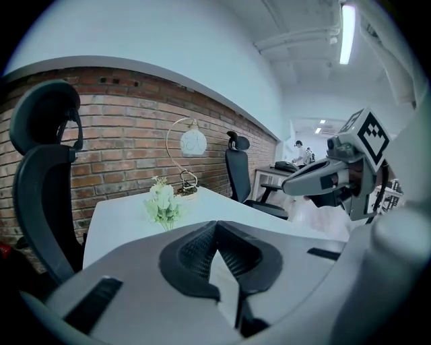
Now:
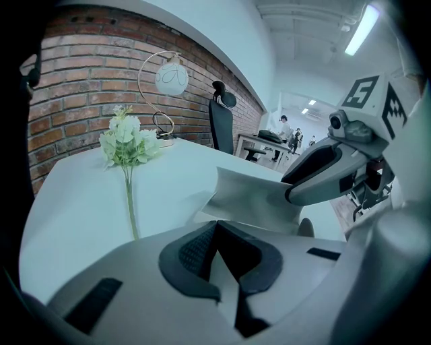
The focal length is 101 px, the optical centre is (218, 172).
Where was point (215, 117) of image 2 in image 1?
[231, 163]
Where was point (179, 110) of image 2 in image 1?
[200, 160]
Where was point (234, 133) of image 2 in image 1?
[250, 170]
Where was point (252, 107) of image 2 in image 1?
[266, 140]
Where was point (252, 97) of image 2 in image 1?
[264, 132]
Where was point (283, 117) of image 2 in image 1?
[297, 142]
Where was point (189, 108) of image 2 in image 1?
[208, 156]
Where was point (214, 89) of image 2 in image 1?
[229, 137]
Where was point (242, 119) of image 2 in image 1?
[257, 154]
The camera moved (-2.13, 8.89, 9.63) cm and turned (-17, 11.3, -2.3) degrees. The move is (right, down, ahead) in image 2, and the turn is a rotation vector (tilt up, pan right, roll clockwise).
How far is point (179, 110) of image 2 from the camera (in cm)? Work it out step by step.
Match in image 1: (200, 160)
Lens distortion: too large to triangulate
Estimated depth ~ 61.5 cm
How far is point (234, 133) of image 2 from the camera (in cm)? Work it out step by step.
Match in image 1: (250, 170)
Lens distortion: small
With the camera's turn undone = (250, 170) rotated by (17, -11.3, 2.3) degrees = (231, 141)
Shift in y = 141 - 133 = 8 px, too small to triangulate
Estimated depth ~ 146.3 cm
